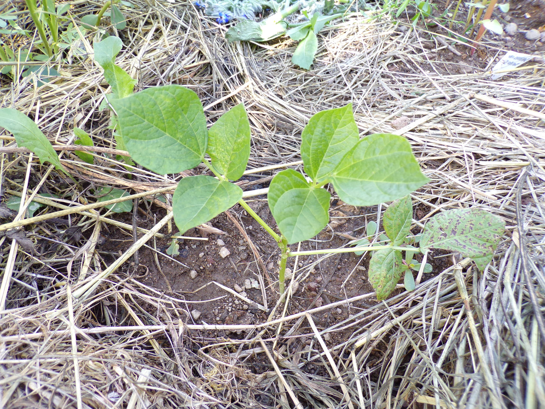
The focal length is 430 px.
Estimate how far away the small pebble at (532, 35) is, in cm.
76.4
